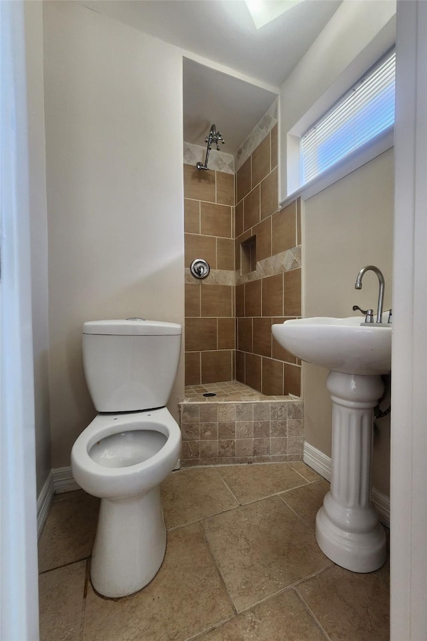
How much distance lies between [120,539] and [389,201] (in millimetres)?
1596

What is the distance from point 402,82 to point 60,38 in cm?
165

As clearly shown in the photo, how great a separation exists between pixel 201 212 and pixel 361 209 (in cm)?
142

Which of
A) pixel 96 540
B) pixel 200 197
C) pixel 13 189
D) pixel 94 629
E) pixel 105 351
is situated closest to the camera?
pixel 13 189

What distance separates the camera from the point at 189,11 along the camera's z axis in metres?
1.28

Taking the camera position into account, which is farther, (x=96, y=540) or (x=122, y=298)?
(x=122, y=298)

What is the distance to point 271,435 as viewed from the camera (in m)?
1.51

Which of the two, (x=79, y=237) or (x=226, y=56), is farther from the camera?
(x=226, y=56)

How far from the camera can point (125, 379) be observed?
1.13 metres

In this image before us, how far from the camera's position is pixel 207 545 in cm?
94

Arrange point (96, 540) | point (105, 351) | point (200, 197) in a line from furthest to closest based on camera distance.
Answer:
point (200, 197)
point (105, 351)
point (96, 540)

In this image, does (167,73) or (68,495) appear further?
(167,73)

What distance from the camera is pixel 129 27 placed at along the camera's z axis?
4.48 feet

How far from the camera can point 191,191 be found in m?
2.21

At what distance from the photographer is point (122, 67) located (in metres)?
1.36

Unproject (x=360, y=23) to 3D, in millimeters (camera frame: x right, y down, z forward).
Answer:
(684, -1382, 1171)

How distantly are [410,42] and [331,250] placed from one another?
93 cm

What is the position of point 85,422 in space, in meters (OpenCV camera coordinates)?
(-0.66, 0.53, 1.31)

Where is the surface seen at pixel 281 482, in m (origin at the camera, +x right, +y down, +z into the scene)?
(0.35, 0.84, 1.31)

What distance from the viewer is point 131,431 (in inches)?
41.7

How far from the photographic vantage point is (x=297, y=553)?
919 millimetres

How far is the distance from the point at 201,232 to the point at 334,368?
1.76m

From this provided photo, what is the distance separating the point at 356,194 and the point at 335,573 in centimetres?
152
